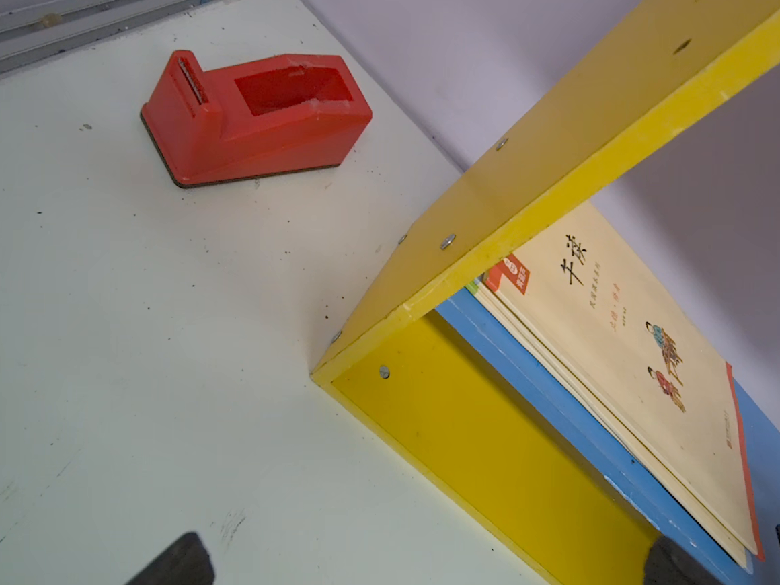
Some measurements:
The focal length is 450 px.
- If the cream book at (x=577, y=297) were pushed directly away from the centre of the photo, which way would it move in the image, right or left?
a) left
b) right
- b) right
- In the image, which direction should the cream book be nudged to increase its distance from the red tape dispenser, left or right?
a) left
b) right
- b) right
